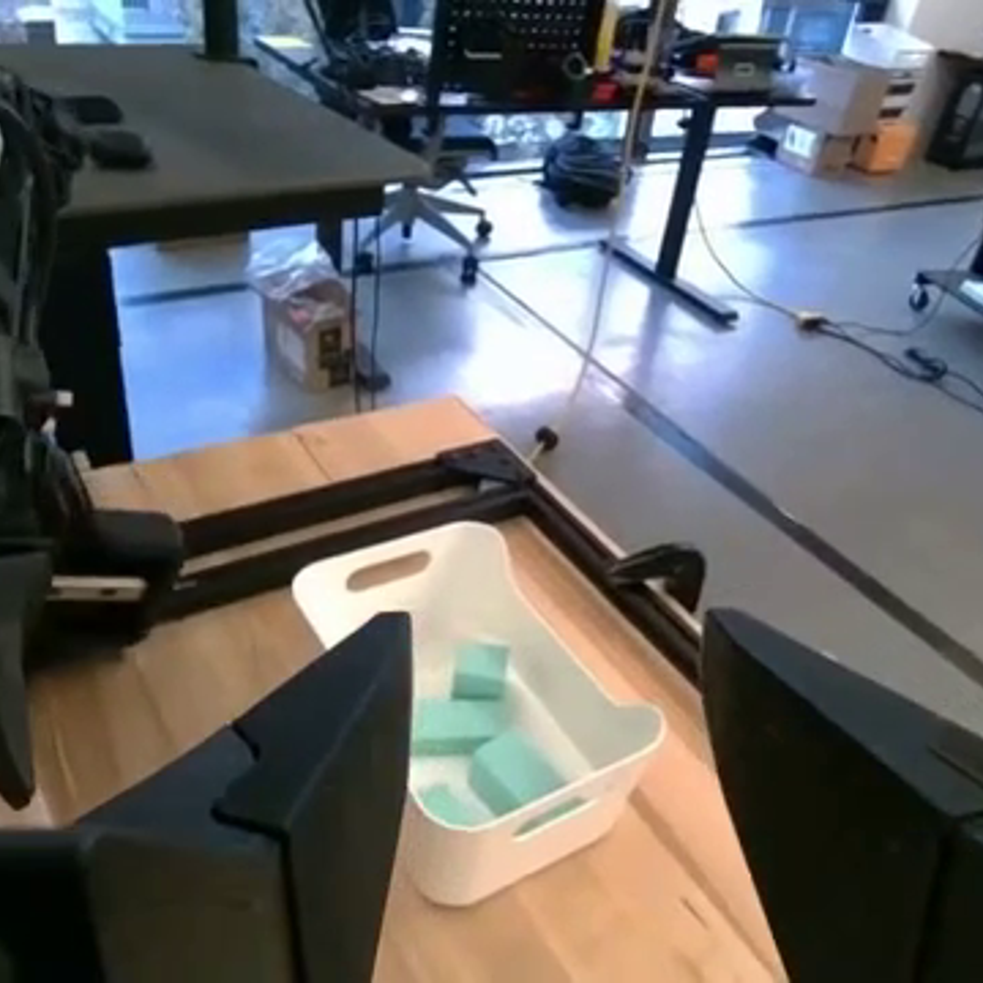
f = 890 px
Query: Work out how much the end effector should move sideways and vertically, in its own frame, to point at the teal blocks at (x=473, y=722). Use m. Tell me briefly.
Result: Move the gripper 0.018 m left and 0.254 m down.
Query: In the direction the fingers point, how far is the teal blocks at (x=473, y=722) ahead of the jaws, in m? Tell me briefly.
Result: Approximately 0.347 m.
